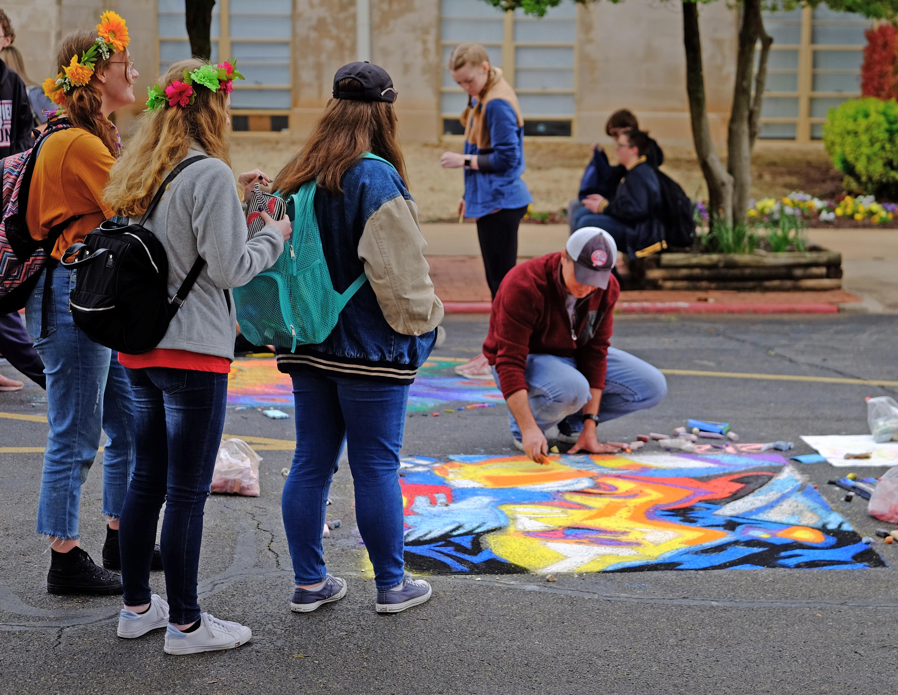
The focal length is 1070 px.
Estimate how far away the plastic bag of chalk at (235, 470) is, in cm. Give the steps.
Edges: (235, 437), (235, 493)
Actual span ≈ 25.5 cm
Span in pixels = 493 - 437 = 56 px
Depth = focal length · actual span / span in pixels = 1070 · 25.5 / 56 = 487.2 cm
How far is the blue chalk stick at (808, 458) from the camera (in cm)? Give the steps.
Edges: (791, 460), (823, 456)
Actual span ≈ 16.8 cm
Span in pixels = √((823 - 791)² + (460 - 456)²) = 32 px
Depth = focal length · actual span / span in pixels = 1070 · 16.8 / 32 = 561.8 cm
